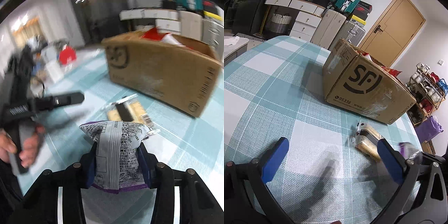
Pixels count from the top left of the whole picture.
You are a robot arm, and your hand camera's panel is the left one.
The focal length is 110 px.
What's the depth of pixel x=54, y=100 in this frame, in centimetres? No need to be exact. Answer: ~13 centimetres
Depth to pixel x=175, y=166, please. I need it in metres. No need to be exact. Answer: ~0.12 metres
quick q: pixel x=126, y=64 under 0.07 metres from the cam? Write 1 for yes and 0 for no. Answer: 0
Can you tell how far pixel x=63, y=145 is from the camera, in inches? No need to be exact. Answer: ~7 inches
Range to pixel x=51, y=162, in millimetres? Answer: ~164 millimetres
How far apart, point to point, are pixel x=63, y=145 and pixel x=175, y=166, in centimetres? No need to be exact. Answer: ~20 centimetres
